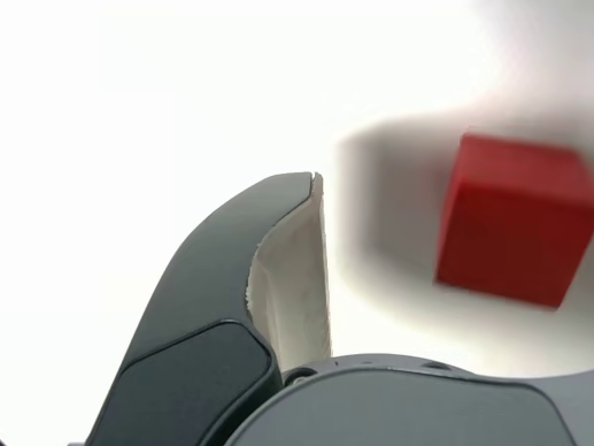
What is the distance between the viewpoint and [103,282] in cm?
27.5

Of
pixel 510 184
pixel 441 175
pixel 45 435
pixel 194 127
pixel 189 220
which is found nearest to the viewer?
pixel 510 184

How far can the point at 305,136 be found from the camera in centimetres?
18.1

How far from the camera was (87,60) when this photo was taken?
198mm

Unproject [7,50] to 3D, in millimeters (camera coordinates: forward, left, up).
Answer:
(209, 132, 79)

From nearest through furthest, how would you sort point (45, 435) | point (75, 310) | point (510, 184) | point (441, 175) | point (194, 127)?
1. point (510, 184)
2. point (441, 175)
3. point (194, 127)
4. point (75, 310)
5. point (45, 435)

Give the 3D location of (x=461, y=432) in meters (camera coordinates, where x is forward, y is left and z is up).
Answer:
(0.052, -0.019, -0.025)

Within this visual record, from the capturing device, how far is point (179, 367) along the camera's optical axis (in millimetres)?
69

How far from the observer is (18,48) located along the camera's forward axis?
0.207 metres

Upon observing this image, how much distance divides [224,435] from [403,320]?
16.5 centimetres

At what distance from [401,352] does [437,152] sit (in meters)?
0.110

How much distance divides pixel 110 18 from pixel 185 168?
6.8 centimetres

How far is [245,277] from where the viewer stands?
8.3 centimetres

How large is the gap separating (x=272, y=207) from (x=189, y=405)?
4.8 centimetres

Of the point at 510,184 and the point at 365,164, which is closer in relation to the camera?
the point at 510,184

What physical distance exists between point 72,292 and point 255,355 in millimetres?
262

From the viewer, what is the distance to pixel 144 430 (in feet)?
0.204

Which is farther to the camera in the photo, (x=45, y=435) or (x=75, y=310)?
(x=45, y=435)

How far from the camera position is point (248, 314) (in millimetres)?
76

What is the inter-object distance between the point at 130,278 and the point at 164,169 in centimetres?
8.4

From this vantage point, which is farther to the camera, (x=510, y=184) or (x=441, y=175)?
(x=441, y=175)

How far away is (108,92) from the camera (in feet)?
0.664

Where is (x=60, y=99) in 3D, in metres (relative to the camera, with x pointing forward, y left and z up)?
(0.214, 0.111, 0.058)
